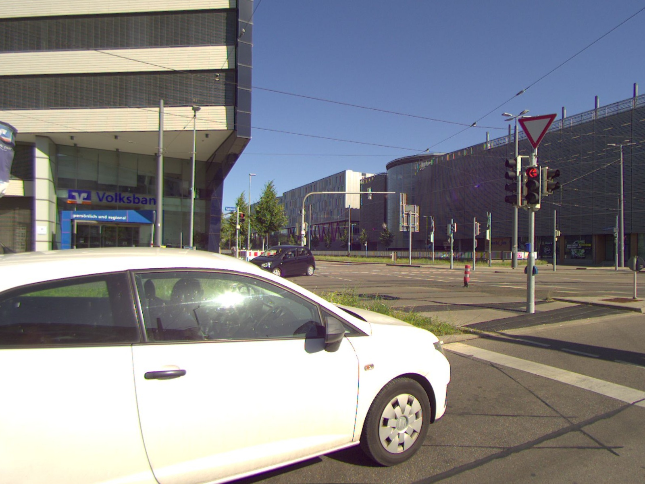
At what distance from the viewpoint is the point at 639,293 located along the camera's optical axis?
12.2 meters

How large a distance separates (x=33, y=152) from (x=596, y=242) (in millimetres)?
70628

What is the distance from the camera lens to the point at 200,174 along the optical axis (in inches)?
1352

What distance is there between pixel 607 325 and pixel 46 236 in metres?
32.1

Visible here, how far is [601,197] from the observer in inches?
2333

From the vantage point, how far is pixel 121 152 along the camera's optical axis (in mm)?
31619

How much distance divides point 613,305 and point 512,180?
4.01m

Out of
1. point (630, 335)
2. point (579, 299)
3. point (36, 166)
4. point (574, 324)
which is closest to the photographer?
point (630, 335)

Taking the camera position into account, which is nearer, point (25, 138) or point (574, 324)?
point (574, 324)

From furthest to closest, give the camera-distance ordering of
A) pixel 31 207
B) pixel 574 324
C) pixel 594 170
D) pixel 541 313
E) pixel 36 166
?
pixel 594 170
pixel 31 207
pixel 36 166
pixel 541 313
pixel 574 324

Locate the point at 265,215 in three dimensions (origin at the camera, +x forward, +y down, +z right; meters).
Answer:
(35.98, -2.30, -5.15)

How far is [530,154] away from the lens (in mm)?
9015

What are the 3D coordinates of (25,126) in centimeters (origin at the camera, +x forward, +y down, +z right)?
(2675, -720, -1930)

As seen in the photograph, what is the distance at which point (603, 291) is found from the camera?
1253 cm

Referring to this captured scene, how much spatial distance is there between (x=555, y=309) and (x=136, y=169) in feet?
104

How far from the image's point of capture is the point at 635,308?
922cm

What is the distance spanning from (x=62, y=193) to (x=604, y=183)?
68718 millimetres

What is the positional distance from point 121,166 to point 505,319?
104 ft

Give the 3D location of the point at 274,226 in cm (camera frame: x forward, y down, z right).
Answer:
(3626, -139, -431)

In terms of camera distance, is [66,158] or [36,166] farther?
[66,158]

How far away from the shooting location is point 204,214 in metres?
33.7

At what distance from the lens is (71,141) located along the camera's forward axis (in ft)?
97.6

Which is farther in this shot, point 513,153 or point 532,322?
point 513,153
